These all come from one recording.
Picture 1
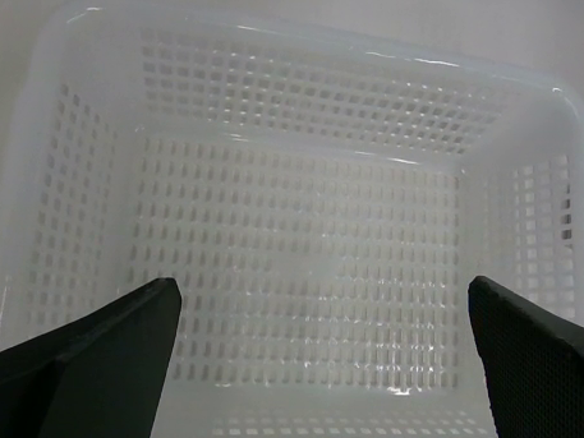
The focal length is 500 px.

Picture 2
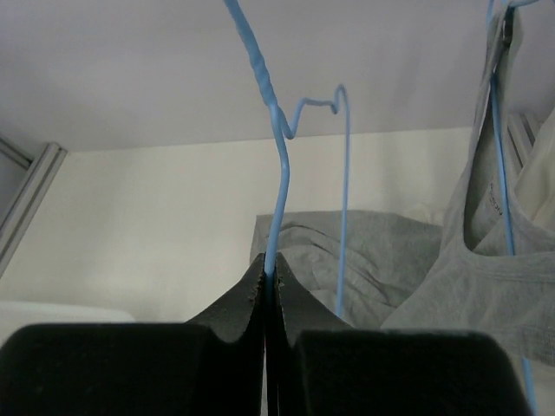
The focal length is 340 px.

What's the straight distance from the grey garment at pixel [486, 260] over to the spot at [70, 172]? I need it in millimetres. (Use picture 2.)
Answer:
881
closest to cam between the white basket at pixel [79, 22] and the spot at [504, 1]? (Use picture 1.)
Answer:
white basket at pixel [79, 22]
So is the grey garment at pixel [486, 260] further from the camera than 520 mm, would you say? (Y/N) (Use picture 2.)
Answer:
N
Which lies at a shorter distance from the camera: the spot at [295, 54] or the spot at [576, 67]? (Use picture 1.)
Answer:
spot at [295, 54]
